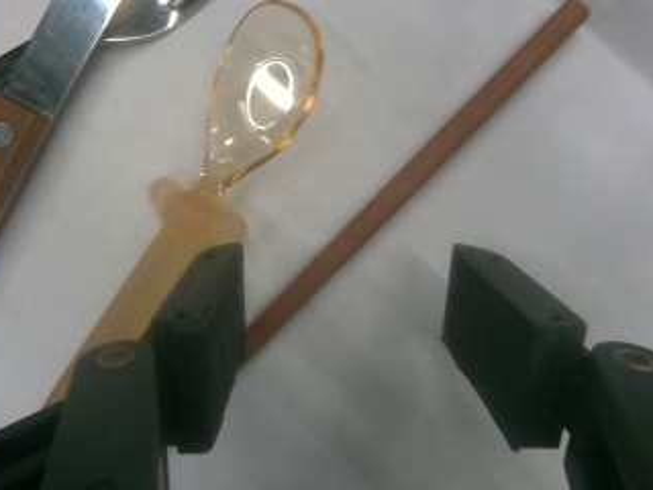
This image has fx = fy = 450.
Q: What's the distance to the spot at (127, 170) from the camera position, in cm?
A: It's about 11.8 cm away.
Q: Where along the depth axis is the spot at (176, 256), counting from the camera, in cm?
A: 10.6 cm from the camera.
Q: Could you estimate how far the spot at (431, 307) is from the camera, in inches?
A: About 4.7 in.
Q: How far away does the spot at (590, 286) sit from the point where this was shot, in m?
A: Depth: 0.121 m.
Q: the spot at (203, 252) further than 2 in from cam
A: yes
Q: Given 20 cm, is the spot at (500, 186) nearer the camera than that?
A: yes
